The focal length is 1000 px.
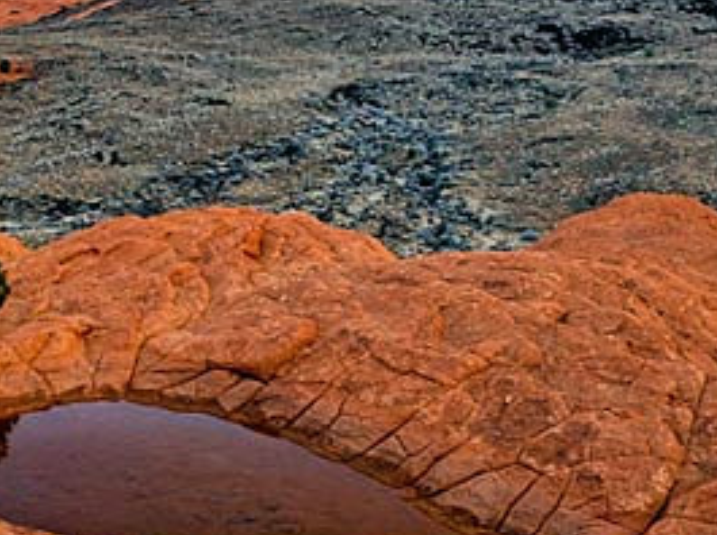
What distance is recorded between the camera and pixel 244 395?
51.9 feet

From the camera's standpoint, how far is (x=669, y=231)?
29.6 meters

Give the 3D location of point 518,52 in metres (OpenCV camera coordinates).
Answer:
(11.73, -15.80, 72.06)

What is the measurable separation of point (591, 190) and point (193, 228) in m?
24.0

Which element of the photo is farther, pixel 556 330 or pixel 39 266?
pixel 39 266

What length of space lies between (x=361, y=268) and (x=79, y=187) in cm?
2649

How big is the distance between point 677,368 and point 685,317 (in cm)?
211

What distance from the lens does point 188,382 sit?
16.3m

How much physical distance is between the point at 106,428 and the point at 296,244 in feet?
24.0

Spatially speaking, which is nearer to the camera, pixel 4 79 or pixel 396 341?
pixel 396 341

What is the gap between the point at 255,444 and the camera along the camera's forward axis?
14687mm

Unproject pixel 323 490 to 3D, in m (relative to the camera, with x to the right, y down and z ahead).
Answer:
(-0.45, 2.89, 13.34)

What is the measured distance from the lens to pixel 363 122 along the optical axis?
53566mm

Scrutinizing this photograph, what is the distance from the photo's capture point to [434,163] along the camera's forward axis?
46255mm

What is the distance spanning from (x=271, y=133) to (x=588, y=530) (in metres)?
40.6

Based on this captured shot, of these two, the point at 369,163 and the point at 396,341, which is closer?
the point at 396,341

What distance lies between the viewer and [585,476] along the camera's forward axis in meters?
12.7

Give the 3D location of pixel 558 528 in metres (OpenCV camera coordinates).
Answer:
(2.42, 3.13, 12.23)

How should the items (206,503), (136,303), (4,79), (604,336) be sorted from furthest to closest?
1. (4,79)
2. (136,303)
3. (604,336)
4. (206,503)

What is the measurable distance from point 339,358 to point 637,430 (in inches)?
190

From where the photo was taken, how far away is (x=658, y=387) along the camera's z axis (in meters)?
14.1

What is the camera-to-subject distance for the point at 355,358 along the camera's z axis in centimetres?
1578

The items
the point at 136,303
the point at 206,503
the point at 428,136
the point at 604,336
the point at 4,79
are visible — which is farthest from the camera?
the point at 4,79
